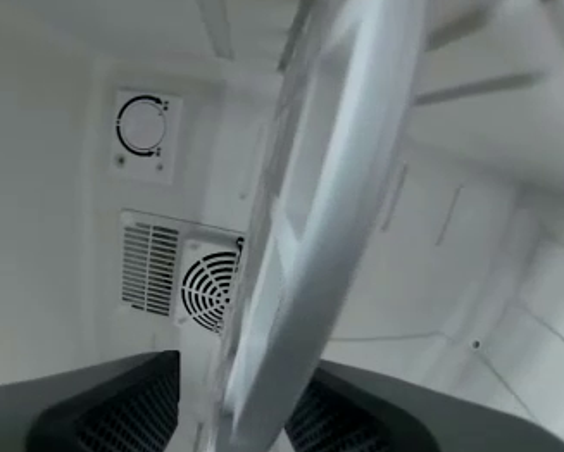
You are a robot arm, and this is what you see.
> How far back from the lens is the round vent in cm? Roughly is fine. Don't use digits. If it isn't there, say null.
Twenty-one centimetres.
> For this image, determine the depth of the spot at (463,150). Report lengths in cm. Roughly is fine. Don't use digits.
Twenty-one centimetres.
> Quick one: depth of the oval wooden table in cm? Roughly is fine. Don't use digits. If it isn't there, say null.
null
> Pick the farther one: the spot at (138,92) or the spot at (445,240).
The spot at (445,240).
